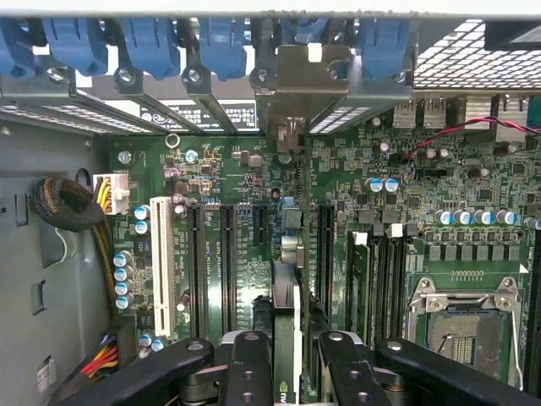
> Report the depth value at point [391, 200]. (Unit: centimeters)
21.2 cm
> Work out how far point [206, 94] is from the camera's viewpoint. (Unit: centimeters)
10.2 cm
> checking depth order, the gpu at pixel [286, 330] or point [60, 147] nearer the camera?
the gpu at pixel [286, 330]
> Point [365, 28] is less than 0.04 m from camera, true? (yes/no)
no
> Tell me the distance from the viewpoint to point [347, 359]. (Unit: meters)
0.090 m
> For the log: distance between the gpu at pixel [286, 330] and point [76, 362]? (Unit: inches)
5.2 in
